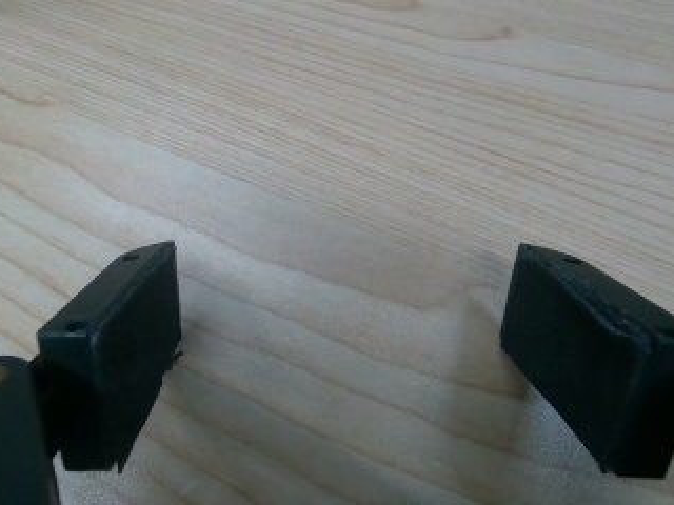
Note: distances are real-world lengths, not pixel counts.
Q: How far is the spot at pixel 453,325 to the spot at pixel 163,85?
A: 4.4 in
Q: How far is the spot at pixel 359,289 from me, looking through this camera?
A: 4.3 in
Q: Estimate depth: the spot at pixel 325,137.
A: 5.2 in
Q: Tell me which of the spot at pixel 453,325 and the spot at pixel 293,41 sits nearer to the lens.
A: the spot at pixel 453,325
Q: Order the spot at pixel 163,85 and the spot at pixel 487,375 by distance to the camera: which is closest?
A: the spot at pixel 487,375
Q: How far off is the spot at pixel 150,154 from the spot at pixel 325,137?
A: 2.0 in
